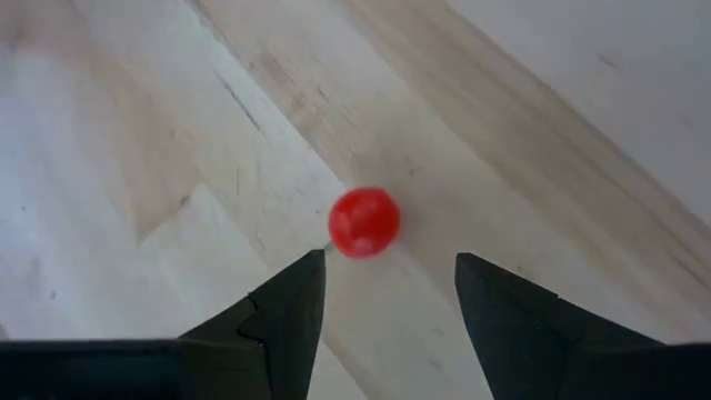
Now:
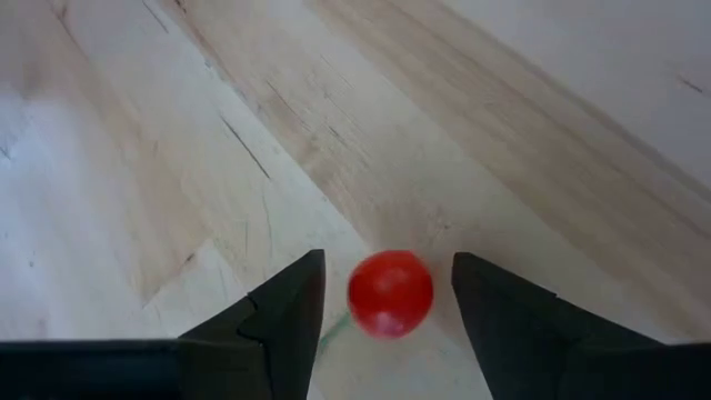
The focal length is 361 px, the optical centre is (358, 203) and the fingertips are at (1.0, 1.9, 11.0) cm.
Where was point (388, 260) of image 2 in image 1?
[363, 193]
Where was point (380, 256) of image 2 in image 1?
[356, 192]
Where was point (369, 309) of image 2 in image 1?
[346, 235]
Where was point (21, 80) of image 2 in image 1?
[11, 34]
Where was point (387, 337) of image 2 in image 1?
[361, 258]
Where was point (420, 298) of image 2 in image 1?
[389, 223]
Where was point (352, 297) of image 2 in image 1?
[332, 227]
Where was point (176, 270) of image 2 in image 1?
[170, 211]
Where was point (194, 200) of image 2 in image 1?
[188, 148]
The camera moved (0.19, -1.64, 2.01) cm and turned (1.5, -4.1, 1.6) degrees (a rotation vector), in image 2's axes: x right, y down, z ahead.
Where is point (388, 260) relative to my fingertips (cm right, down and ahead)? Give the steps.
Same point in image 1: (363, 193)
Lens distortion: small
Corrected for the turn = (363, 193) rotated by (-1.5, 4.1, -1.6) degrees = (389, 202)
Parallax in y = 202 - 260 = -58 px
Pixels from centre = 202 - 203 = -1 px
Depth = (focal length * move down - pixels from centre * move ahead) / parallax = (361 * (-1.64) - (-1) * 2.01) / (-58) = (-592.04 - (-2.01)) / (-58) = -590.03 / (-58) = 10.2 cm
Right of the camera = (x - centre x) * depth / focal length = (388 - 358) * 10.2 / 361 = 0.8 cm
Down from the camera = (y - centre y) * depth / focal length = (260 - 203) * 10.2 / 361 = 1.6 cm
Offset = (right, down, depth) - fingertips = (0.8, 1.6, 10.2) - (1.0, 1.9, 11.0) = (-0.2, -0.3, -0.8) cm
If I closed now, would that point be between the fingertips? yes
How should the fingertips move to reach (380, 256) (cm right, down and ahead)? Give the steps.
Same point in image 1: (356, 192)
Lens distortion: small
Corrected for the turn = (356, 192) rotated by (-1.5, 4.1, -1.6) degrees = (382, 201)
Parallax in y = 201 - 256 = -55 px
Pixels from centre = 201 - 203 = -2 px
Depth = (focal length * move down - pixels from centre * move ahead) / parallax = (361 * (-1.64) - (-2) * 2.01) / (-55) = (-592.04 - (-4.02)) / (-55) = -588.02 / (-55) = 10.7 cm
Right of the camera = (x - centre x) * depth / focal length = (380 - 358) * 10.7 / 361 = 0.7 cm
Down from the camera = (y - centre y) * depth / focal length = (256 - 203) * 10.7 / 361 = 1.6 cm
Offset = (right, down, depth) - fingertips = (0.7, 1.6, 10.7) - (1.0, 1.9, 11.0) = (-0.3, -0.3, -0.3) cm
If I closed now, would that point be between the fingertips? yes
